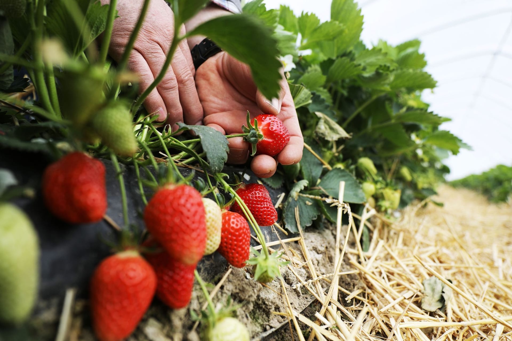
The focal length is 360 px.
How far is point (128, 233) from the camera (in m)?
0.152
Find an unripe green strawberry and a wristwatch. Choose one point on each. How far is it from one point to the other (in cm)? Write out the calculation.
Unripe green strawberry: pixel (212, 225), depth ≈ 18.1 cm
Wristwatch: pixel (204, 51), depth ≈ 34.5 cm
Gap across the image ≈ 14.2 cm
Depth gap = 34.5 − 18.1 = 16.4 cm
Total distance = √(gap across the image² + depth gap²) = √(14.2² + 16.4²) = 21.7 cm
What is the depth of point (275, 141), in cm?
25.1
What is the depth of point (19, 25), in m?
0.212
